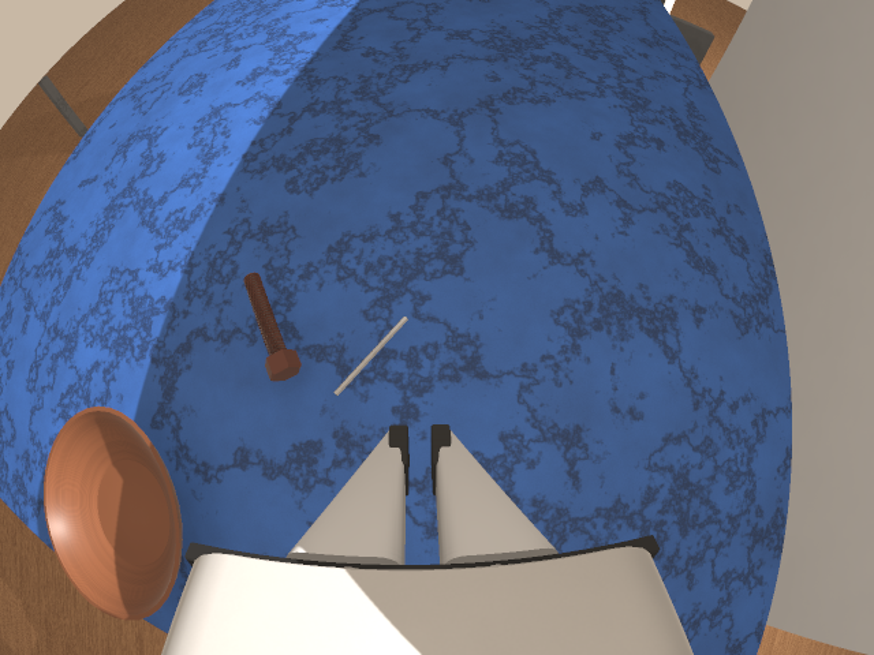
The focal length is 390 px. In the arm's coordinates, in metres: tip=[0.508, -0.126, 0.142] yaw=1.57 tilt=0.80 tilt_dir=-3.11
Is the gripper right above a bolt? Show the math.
Bolt: at (279, 356)
Going straight down, the gripper lands at: (424, 448)
Error right in the image ≈ -0.081 m
Error up in the image ≈ 0.049 m
Image right, in the arm's axes = (cos(yaw), sin(yaw)) = (cos(1.57), sin(1.57)) = (0.001, 1.000)
Image up, in the arm's axes = (-sin(yaw), cos(yaw)) = (-1.000, 0.001)
Move = error right · image right + error up · image up = -0.081 · (0.001, 1.000) + 0.049 · (-1.000, 0.001) = (-0.049, -0.081) m
New position = tip + move = (0.508, -0.126) + (-0.049, -0.081) = (0.459, -0.207) m
Length of the move = √((-0.049)² + (-0.081)²) = 0.095 m
Lined up (within 0.02 m)? 0.095 ≥ 0.02, so no
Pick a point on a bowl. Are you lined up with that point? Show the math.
Bowl: at (112, 513)
Going straight down, the gripper lands at: (424, 448)
Error right in the image ≈ -0.220 m
Error up in the image ≈ -0.063 m
Image right, in the arm's axes = (cos(yaw), sin(yaw)) = (cos(1.57), sin(1.57)) = (0.001, 1.000)
Image up, in the arm's axes = (-sin(yaw), cos(yaw)) = (-1.000, 0.001)
Move = error right · image right + error up · image up = -0.220 · (0.001, 1.000) + (-0.063) · (-1.000, 0.001) = (0.063, -0.220) m
New position = tip + move = (0.508, -0.126) + (0.063, -0.220) = (0.571, -0.346) m
Length of the move = √(0.063² + (-0.220)²) = 0.229 m
Lined up (within 0.02 m)? 0.229 ≥ 0.02, so no
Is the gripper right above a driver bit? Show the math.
Driver bit: at (370, 355)
Going straight down, the gripper lands at: (424, 448)
Error right in the image ≈ -0.031 m
Error up in the image ≈ 0.054 m
Image right, in the arm's axes = (cos(yaw), sin(yaw)) = (cos(1.57), sin(1.57)) = (0.001, 1.000)
Image up, in the arm's axes = (-sin(yaw), cos(yaw)) = (-1.000, 0.001)
Move = error right · image right + error up · image up = -0.031 · (0.001, 1.000) + 0.054 · (-1.000, 0.001) = (-0.054, -0.031) m
New position = tip + move = (0.508, -0.126) + (-0.054, -0.031) = (0.454, -0.157) m
Length of the move = √((-0.054)² + (-0.031)²) = 0.062 m
Lined up (within 0.02 m)? 0.062 ≥ 0.02, so no
